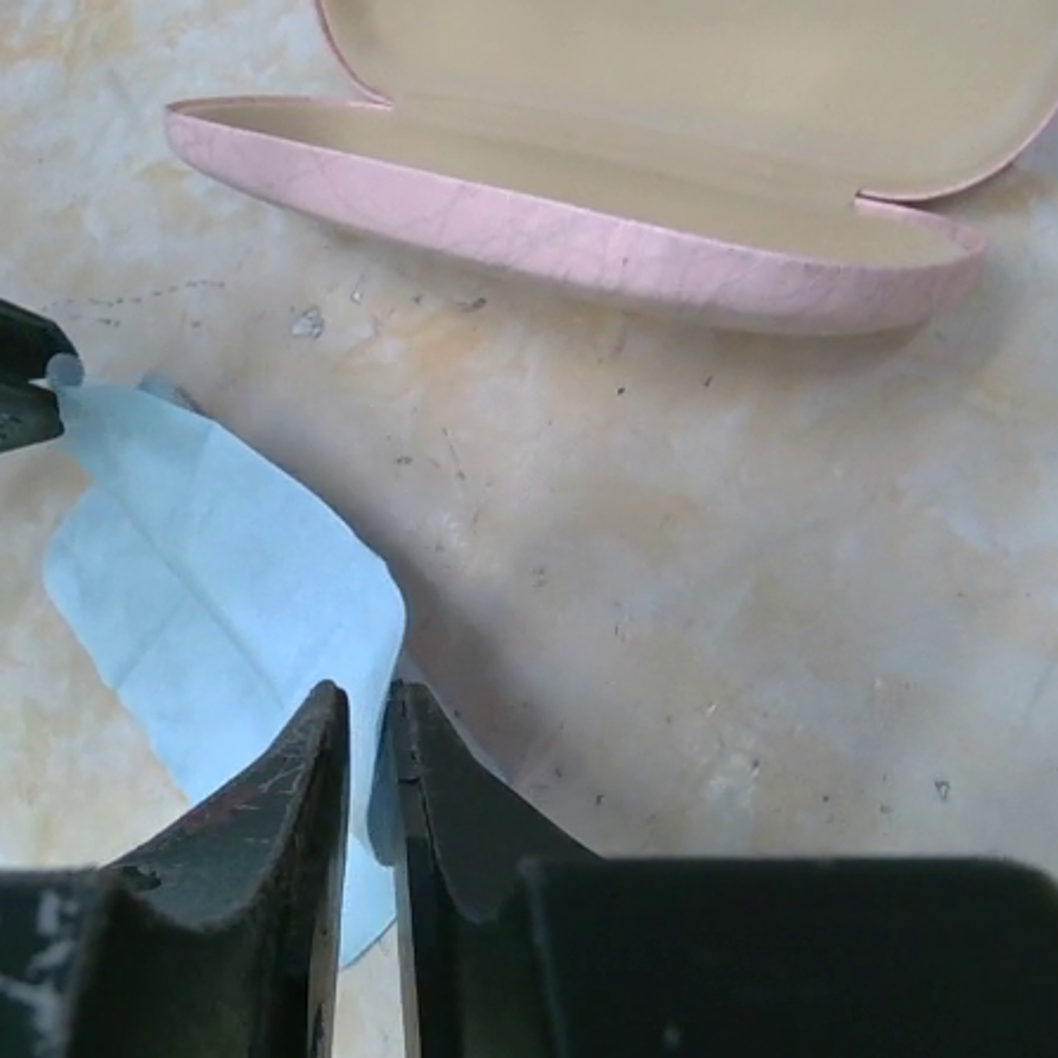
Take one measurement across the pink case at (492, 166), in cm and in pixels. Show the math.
True size ≈ 14.4 cm
Edges: (195, 166), (1002, 166)
Apparent size = 1002 - 195 = 807 px
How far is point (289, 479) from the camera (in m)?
0.196
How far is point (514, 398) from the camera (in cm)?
19.4
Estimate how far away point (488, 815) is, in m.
0.091
